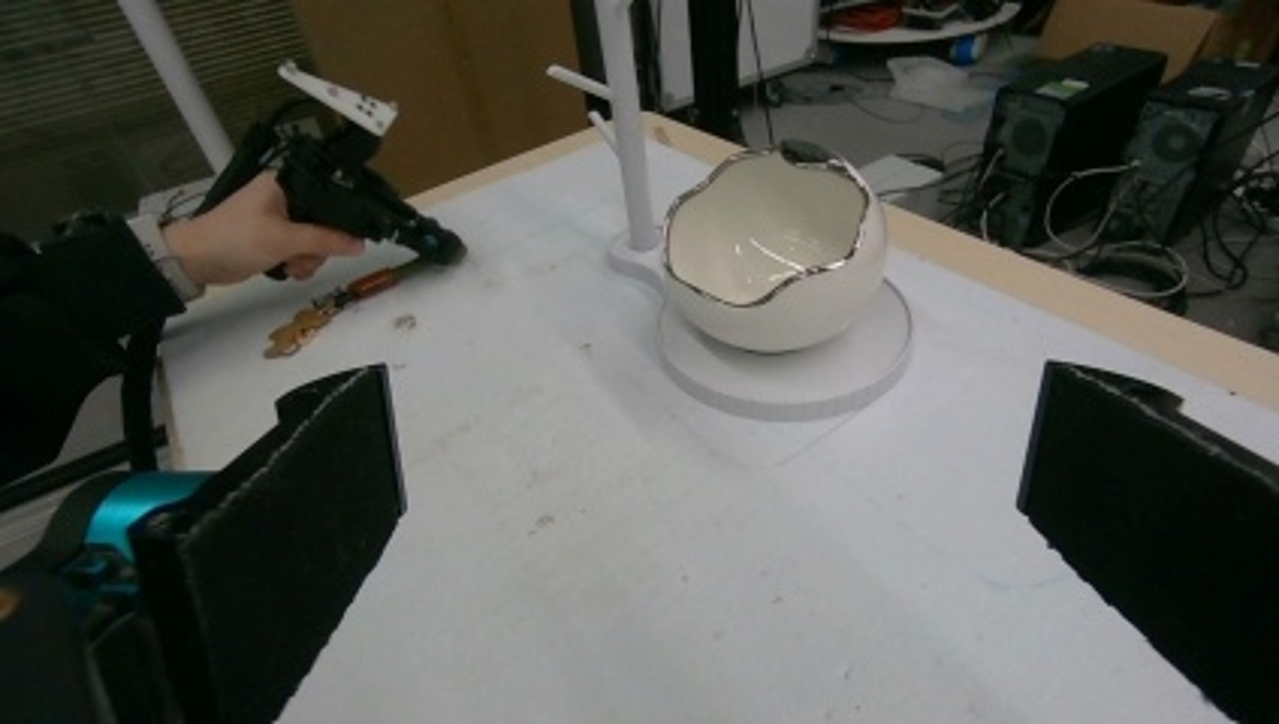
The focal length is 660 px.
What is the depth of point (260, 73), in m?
2.136
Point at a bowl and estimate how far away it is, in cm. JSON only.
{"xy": [773, 251], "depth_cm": 42.9}
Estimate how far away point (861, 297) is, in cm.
36.5
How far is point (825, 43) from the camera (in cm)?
269.7
